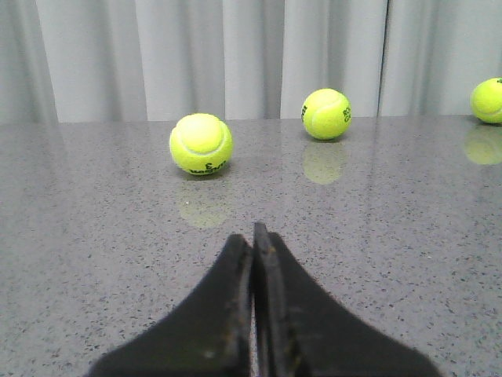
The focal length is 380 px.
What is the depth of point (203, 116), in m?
0.427
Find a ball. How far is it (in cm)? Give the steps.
Position in the image: (201, 145)
Edges: (169, 144), (232, 144)
Apparent size = 232 - 169 = 63 px
Actual size: about 6.8 cm
Depth = focal length * actual size / apparent size = 380 * 6.8 / 63 = 41.0 cm
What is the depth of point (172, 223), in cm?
34.0
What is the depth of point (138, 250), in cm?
30.0
